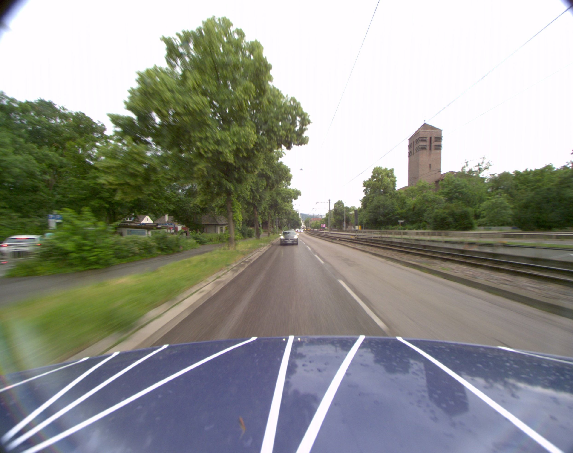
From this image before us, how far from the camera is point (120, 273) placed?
781 centimetres

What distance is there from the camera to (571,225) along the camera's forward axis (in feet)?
70.2

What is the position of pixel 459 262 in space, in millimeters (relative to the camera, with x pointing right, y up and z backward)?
(7779, -1609, -9186)

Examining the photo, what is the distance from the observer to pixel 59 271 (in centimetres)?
738

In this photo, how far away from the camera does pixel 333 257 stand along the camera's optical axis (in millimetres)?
11893

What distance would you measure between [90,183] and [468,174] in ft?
231

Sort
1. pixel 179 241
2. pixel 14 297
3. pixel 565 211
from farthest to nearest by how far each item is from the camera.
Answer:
pixel 565 211
pixel 179 241
pixel 14 297

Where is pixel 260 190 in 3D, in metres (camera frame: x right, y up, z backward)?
(-2.53, 3.52, -20.63)

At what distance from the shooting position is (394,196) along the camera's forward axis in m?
52.8

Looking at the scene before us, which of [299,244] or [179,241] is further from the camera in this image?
[299,244]

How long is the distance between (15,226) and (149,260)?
15.8 meters

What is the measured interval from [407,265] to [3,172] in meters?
29.8

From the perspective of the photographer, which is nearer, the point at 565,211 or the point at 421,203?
the point at 565,211

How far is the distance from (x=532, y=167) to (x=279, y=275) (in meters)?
67.8

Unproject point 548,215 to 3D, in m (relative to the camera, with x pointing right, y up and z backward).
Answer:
(28.29, 1.19, -21.81)

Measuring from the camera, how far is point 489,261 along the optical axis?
29.3 ft

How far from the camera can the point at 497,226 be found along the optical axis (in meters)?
28.3

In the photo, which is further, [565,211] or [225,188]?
[565,211]

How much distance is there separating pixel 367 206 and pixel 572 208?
123 ft

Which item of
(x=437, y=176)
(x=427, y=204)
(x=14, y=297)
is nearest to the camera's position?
(x=14, y=297)

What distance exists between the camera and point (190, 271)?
6850mm

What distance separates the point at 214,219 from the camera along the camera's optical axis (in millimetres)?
41596

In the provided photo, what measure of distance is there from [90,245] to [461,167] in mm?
63652
